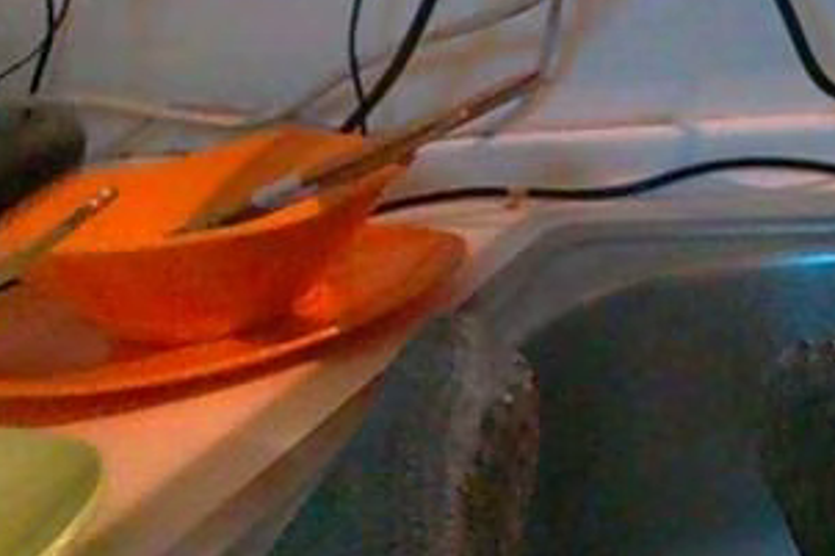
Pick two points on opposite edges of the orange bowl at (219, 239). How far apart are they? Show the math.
Real span ≈ 13.3 cm
Edge pixels: (27, 280), (371, 208)
Span in the image = sqrt((371 - 27)^2 + (280 - 208)^2) = 351 px
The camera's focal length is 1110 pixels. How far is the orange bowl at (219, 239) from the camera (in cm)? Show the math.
Distance = focal length * real span / span in the image = 1110 * 13.3 / 351 = 42.1 cm
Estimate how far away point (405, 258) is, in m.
0.501
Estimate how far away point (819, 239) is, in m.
0.499
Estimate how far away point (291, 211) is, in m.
0.421
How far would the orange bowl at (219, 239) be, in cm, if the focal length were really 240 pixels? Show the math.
Distance = focal length * real span / span in the image = 240 * 13.3 / 351 = 9.1 cm
